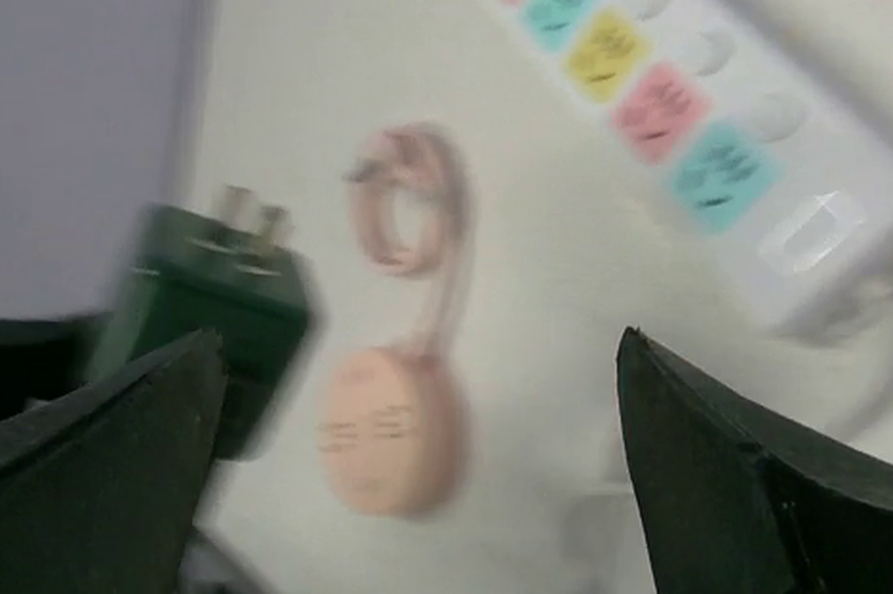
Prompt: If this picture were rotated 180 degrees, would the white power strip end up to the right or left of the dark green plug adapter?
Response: Left.

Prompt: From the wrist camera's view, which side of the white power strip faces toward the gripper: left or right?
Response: Left.

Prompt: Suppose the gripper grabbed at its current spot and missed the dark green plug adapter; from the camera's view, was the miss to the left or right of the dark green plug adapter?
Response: Right.

